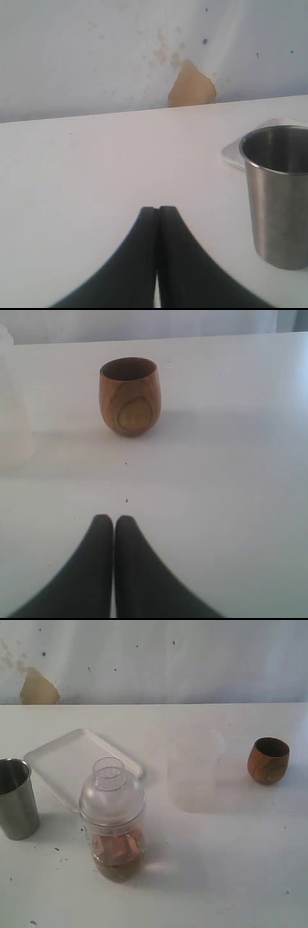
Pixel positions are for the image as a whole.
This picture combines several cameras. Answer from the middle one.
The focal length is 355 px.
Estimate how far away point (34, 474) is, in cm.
42.9
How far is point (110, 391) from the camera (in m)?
0.42
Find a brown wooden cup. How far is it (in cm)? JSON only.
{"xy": [129, 395], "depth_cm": 41.9}
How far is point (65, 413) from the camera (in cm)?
54.5
